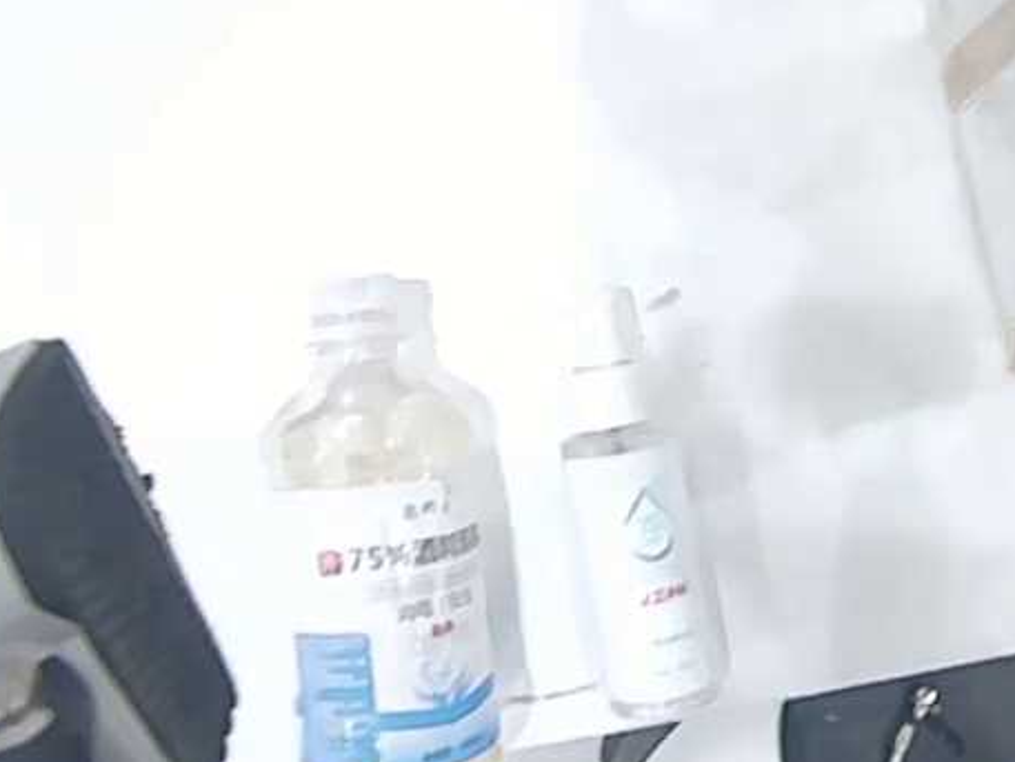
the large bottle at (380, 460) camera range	32.4cm
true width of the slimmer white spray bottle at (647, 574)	3.7cm
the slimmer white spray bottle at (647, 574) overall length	13.2cm
